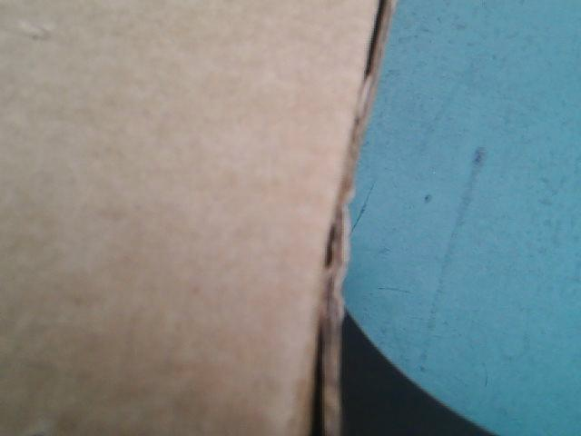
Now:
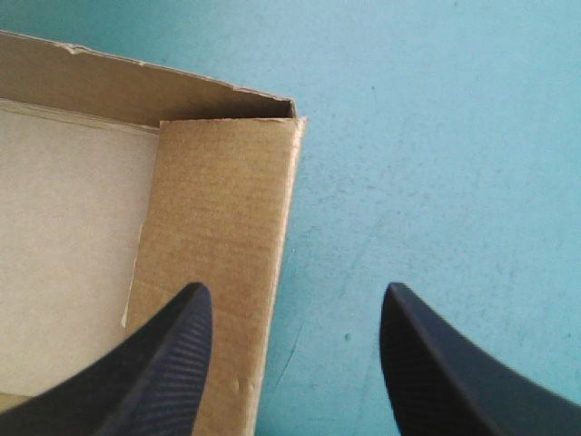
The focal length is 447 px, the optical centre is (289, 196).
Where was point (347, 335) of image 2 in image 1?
[427, 196]
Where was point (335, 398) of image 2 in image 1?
[411, 266]
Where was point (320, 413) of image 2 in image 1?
[394, 282]
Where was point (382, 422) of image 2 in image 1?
[468, 299]
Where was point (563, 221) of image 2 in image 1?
out of view
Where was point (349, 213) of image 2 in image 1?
[433, 56]
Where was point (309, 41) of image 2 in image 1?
out of view
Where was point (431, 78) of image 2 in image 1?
out of view
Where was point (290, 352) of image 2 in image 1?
[360, 212]
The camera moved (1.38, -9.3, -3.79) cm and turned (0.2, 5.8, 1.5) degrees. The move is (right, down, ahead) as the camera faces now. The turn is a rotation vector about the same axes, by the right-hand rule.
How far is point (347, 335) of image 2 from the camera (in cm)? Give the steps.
Same point in image 1: (427, 196)
Lens distortion: small
Without the rotation = (427, 196) rotated by (-0.2, -5.8, -1.5) degrees = (379, 195)
Disparity in y = 195 - 335 = -140 px
Pixels from centre = 195 - 196 = -1 px
Depth = (focal length * move down - pixels from centre * move ahead) / disparity = (447 * (-9.3) - (-1) * (-3.79)) / (-140) = (-4157.1 - 3.79) / (-140) = -4160.89 / (-140) = 29.7 cm
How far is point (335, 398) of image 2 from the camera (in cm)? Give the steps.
Same point in image 1: (411, 266)
Lens distortion: small
Without the rotation = (411, 266) rotated by (-0.2, -5.8, -1.5) degrees = (365, 263)
Disparity in y = 263 - 398 = -135 px
Pixels from centre = 263 - 196 = 67 px
Depth = (focal length * move down - pixels from centre * move ahead) / disparity = (447 * (-9.3) - 67 * (-3.79)) / (-135) = (-4157.1 - (-253.93)) / (-135) = -3903.17 / (-135) = 28.9 cm
